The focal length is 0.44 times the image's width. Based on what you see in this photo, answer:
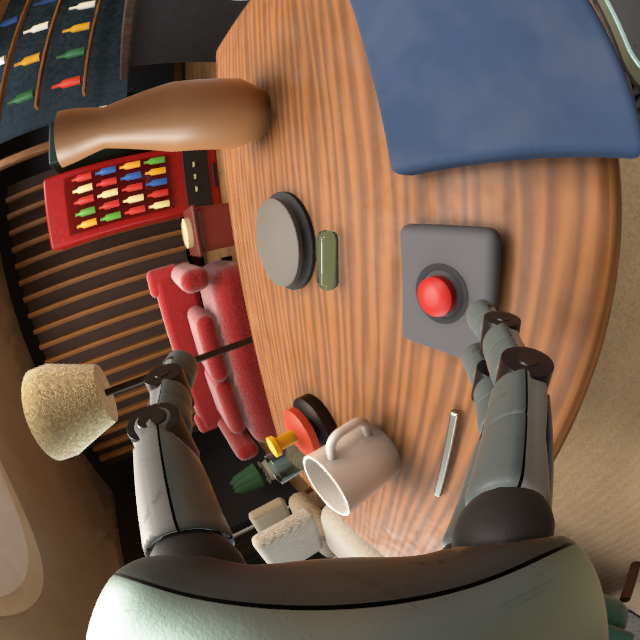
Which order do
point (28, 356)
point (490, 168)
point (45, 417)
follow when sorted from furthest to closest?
point (28, 356) > point (45, 417) > point (490, 168)

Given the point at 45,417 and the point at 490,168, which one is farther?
the point at 45,417

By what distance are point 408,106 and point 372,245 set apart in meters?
0.13

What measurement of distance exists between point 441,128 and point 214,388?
9.473 ft

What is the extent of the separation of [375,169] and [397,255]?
0.08m

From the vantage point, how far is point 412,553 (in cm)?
34.6

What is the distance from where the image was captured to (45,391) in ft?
3.37

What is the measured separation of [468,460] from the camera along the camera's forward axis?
219 mm

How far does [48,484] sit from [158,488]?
441.0 centimetres

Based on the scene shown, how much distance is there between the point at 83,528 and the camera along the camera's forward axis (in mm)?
2114

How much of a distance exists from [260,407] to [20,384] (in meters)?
3.52

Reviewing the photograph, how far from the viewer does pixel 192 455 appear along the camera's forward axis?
67mm

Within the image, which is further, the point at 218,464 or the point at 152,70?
the point at 218,464

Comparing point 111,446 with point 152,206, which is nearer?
point 152,206

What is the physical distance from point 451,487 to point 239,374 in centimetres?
252.5

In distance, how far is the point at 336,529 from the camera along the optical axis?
1.71 metres

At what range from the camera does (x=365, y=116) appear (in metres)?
0.20

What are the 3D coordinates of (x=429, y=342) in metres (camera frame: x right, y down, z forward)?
(0.085, 0.017, 0.206)

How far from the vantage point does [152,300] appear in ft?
11.21

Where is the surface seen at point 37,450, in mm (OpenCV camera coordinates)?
(-3687, 1703, 2026)

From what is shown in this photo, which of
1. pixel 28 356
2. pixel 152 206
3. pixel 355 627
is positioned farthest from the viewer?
pixel 28 356

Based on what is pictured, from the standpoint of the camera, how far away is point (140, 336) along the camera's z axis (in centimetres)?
340.8

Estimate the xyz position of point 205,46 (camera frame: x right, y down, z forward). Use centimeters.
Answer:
(-94.3, -225.4, 138.3)
